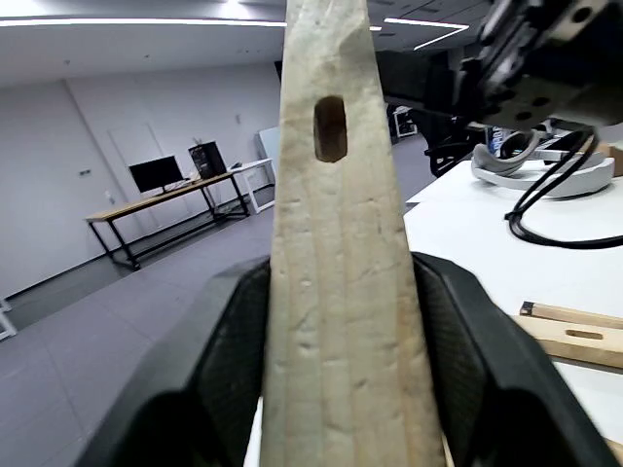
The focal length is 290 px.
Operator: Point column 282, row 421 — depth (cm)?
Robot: The depth is 6.7 cm.
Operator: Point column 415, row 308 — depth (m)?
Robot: 0.073 m or so.
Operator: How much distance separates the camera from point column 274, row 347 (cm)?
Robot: Estimated at 7.4 cm.
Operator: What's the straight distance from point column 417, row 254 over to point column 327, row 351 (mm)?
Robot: Around 35 mm, point to point.
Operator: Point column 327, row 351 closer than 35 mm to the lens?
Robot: No.
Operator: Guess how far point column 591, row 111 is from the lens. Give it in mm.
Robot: It's about 158 mm away.
